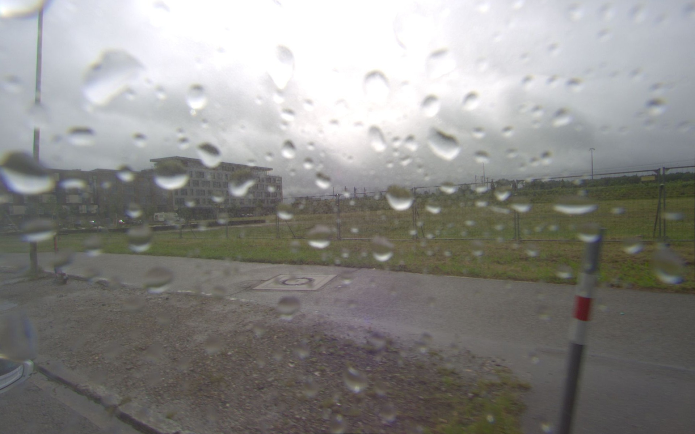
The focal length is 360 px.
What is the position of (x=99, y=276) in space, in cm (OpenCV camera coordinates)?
(-628, 129, 896)

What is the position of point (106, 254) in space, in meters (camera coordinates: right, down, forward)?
(-9.17, 1.12, 13.53)

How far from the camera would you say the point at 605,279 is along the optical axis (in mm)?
5702

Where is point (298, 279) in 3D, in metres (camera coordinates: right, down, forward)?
(-1.00, 1.08, 7.22)

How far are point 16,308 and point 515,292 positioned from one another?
29.0 feet

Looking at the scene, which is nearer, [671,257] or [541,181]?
[671,257]

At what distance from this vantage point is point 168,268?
9.59 m

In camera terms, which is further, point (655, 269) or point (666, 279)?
point (655, 269)

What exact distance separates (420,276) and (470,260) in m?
1.75

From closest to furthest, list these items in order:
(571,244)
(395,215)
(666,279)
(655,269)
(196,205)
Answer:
(666,279), (655,269), (571,244), (196,205), (395,215)

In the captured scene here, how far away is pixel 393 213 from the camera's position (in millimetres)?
70360

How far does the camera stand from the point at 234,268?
9.04 metres

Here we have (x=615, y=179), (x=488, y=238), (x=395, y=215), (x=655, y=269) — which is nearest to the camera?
(x=655, y=269)

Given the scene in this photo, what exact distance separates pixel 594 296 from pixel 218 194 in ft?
201

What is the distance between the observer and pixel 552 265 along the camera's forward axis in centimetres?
721

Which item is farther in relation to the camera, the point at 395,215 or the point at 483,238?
the point at 395,215

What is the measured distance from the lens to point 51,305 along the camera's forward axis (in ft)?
21.7

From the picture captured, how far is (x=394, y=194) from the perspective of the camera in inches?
536

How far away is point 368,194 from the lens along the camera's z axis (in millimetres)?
14396

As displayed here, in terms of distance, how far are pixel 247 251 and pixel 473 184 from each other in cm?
784

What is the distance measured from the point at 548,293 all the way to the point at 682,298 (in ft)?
5.28

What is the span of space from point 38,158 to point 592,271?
13.5m

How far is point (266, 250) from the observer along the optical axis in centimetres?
1185
